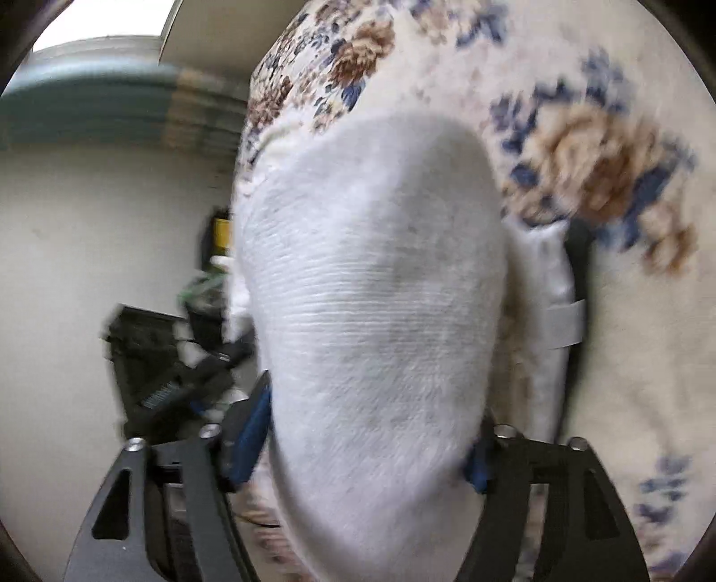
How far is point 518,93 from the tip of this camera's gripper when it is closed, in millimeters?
250

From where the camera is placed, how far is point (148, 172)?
4.355 feet

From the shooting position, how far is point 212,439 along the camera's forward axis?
0.069 m

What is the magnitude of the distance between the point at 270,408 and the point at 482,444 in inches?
2.85

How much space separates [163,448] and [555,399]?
20.5 cm

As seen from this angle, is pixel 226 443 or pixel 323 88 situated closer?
pixel 226 443

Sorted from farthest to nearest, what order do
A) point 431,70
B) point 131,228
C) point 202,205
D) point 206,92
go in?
point 202,205
point 131,228
point 206,92
point 431,70

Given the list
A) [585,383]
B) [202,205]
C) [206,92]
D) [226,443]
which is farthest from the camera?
[202,205]

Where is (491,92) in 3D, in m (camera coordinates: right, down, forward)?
(0.118, -0.183, 0.170)

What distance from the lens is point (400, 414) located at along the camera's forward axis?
0.073 meters

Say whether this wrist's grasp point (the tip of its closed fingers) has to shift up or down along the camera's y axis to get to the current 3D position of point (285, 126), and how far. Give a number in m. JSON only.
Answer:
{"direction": "up", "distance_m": 0.358}

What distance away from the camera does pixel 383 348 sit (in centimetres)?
7.3

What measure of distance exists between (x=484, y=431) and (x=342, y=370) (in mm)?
52

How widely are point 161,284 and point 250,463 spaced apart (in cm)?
187.2

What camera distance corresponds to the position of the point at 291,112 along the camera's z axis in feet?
1.353

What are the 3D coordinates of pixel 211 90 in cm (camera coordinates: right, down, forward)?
(-79.7, -114.8, 101.8)

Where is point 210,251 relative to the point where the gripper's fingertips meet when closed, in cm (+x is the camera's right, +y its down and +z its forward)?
(-84.1, -32.1, 127.9)

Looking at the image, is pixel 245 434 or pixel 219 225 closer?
pixel 245 434

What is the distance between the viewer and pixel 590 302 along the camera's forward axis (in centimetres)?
13.1

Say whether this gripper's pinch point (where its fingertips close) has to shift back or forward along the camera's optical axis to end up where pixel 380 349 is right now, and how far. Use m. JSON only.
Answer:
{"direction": "back", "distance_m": 0.056}

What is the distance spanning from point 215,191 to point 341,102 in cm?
178.8

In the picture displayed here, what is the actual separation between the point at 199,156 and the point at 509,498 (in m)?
2.231

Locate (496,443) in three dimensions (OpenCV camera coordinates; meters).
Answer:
(0.043, 0.044, 0.069)

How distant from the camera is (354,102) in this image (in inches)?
11.57

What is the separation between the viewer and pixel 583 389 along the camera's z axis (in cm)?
13.9

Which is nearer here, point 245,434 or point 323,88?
point 245,434

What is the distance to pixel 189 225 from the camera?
1.589m
